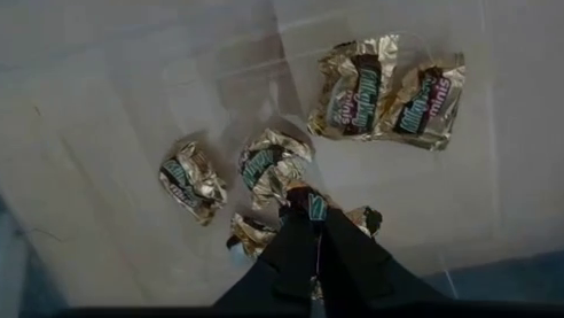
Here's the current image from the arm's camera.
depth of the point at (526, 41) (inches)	6.9
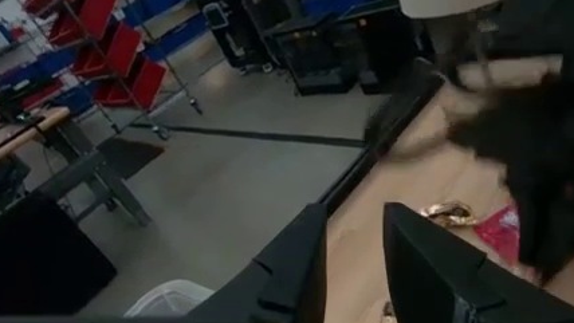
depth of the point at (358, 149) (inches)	92.9
